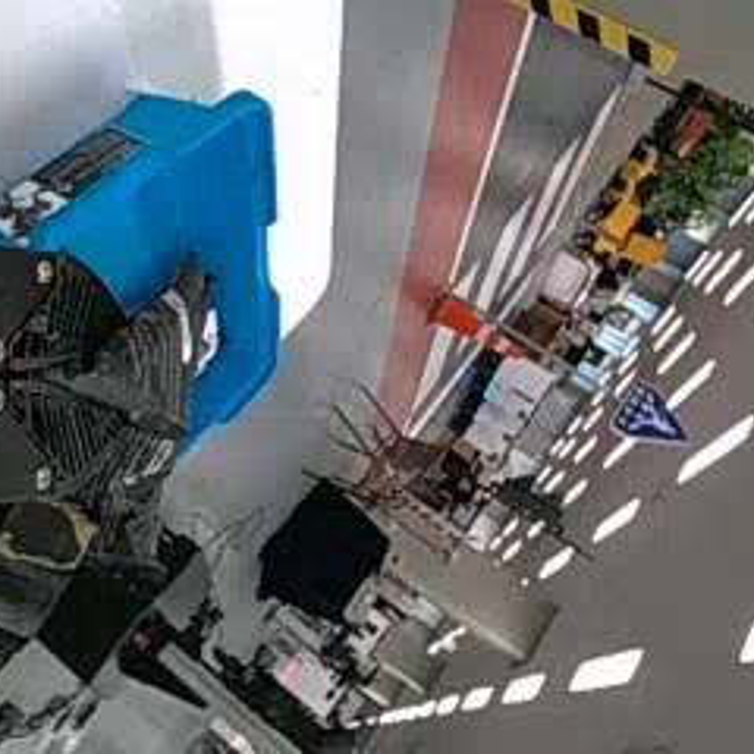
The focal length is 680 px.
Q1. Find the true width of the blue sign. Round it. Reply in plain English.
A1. Around 0.4 m across.

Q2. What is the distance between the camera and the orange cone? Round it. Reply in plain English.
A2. 5.0 m from the camera.

